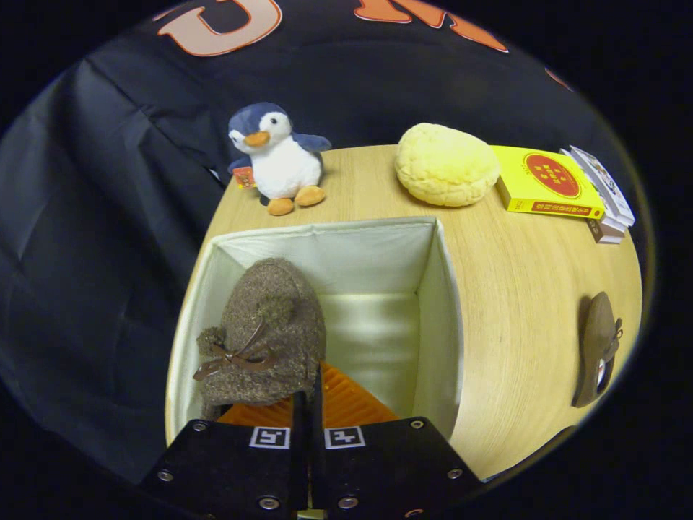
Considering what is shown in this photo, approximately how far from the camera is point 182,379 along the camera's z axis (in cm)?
12.5

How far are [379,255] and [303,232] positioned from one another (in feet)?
0.22

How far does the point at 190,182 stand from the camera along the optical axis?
0.63 metres

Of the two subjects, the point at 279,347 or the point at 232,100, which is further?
the point at 232,100

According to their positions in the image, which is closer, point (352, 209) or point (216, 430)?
point (216, 430)

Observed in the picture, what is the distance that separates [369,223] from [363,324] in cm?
15.2

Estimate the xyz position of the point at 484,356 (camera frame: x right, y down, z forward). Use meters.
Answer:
(0.181, 0.134, 0.241)

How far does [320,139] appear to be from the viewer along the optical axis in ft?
1.07

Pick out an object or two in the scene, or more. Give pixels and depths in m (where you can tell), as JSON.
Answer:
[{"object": "yellow box", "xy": [546, 180]}, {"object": "brown woolly shoe", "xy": [270, 328]}, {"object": "white fabric storage box", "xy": [443, 318]}, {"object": "plush penguin", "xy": [277, 155], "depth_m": 0.327}, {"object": "yellow bun-shaped cushion", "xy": [445, 165], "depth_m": 0.277}]

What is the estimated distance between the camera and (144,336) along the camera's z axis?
47.7 cm

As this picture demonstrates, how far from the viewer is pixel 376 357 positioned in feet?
0.80

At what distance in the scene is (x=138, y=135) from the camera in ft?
1.28

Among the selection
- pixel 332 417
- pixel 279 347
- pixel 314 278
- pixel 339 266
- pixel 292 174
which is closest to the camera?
pixel 332 417

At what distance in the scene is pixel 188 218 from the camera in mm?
679

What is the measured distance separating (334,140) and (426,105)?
267mm

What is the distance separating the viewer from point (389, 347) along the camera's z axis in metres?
0.25

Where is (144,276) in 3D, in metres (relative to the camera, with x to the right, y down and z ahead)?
(-0.595, 0.052, 0.518)

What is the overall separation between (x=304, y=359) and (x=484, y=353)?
250 mm
